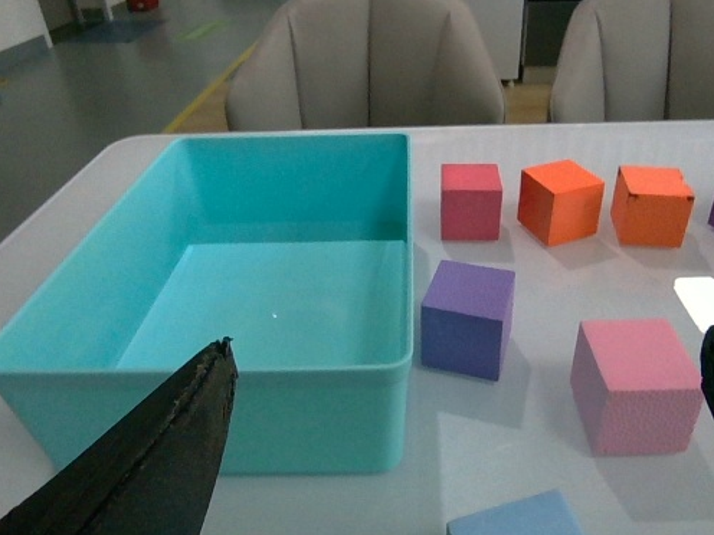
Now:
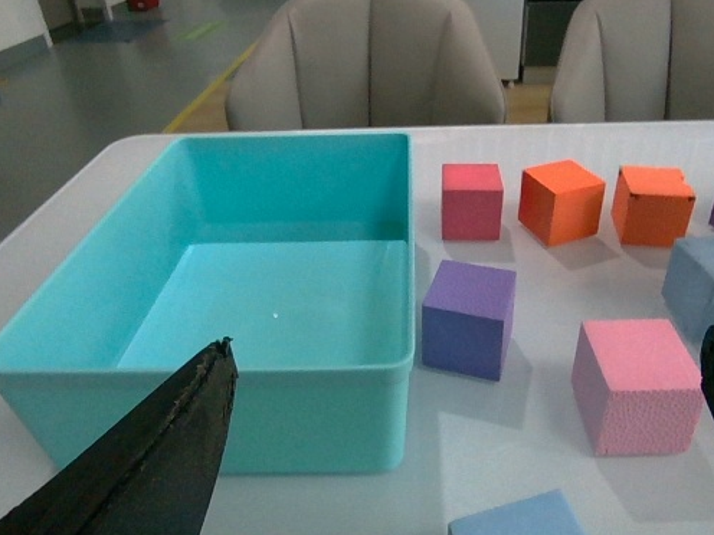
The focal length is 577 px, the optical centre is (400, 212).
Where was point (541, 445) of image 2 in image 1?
[540, 444]
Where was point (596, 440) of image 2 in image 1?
[595, 440]
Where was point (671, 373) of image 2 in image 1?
[670, 373]
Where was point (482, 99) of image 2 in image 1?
[482, 99]
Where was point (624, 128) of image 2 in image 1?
[623, 128]
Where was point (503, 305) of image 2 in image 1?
[501, 305]
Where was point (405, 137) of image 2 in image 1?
[404, 137]
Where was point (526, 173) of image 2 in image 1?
[525, 173]
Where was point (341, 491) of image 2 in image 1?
[340, 491]
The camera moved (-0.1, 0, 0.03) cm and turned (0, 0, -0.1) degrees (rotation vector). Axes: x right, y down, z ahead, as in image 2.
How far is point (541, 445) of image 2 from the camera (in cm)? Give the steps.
Same point in image 1: (540, 444)
Lens distortion: small
With the camera's turn undone = (540, 444) rotated by (0, 0, 0.1) degrees = (540, 444)
Parallax in x = 540 - 541 = -1 px, too small to triangulate
Estimated depth ≈ 37.0 cm
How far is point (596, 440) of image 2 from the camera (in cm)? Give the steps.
Same point in image 1: (595, 440)
Lens distortion: small
With the camera's turn undone = (595, 440) rotated by (0, 0, 0.1) degrees = (595, 440)
Parallax in x = 595 - 596 = -1 px, too small to triangulate
Estimated depth ≈ 35.8 cm
